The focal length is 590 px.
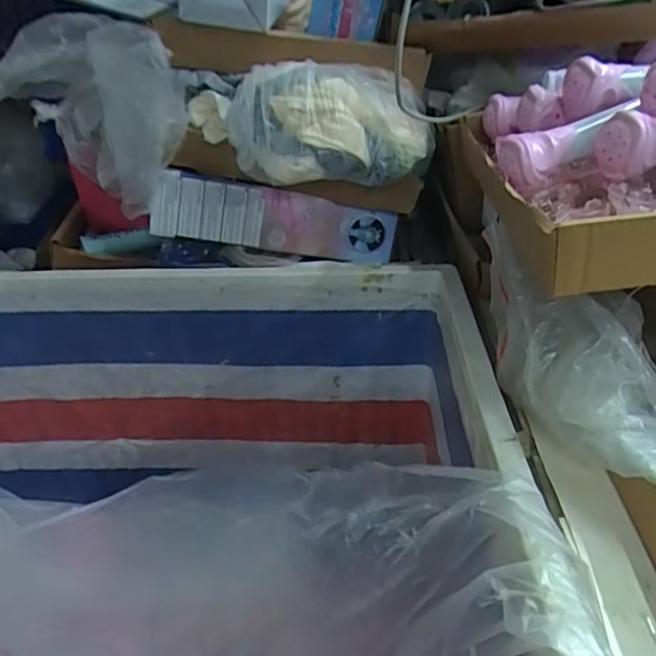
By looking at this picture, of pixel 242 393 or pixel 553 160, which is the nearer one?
pixel 553 160

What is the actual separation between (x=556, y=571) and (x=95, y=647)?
54.9 centimetres

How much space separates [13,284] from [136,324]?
161 mm

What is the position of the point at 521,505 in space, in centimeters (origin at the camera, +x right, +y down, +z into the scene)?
(13.4, 12.2, 40.4)

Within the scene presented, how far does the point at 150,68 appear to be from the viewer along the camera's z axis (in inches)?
26.57

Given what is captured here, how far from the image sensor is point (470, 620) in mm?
390

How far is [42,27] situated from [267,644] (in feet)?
2.489

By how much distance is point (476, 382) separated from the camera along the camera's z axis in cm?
54.0

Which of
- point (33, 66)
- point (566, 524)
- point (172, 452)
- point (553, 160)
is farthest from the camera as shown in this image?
point (172, 452)

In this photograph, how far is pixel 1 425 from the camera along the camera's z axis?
0.882 metres

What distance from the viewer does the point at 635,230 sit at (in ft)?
1.327

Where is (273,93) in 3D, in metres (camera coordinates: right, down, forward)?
(-0.062, -0.268, 0.672)

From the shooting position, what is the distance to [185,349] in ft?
2.649

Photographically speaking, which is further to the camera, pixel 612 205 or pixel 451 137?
pixel 451 137

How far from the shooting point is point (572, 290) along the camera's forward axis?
1.432 ft

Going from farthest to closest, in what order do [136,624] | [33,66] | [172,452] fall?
1. [172,452]
2. [33,66]
3. [136,624]

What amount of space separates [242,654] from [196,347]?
391 mm

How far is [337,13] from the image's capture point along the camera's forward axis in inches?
28.47

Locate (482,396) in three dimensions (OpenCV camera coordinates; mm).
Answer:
(138, 61, 524)

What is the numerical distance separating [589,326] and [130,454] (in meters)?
0.711

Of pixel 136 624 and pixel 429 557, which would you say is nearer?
pixel 429 557

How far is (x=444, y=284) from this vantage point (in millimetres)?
738

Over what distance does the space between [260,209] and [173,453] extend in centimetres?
40.5
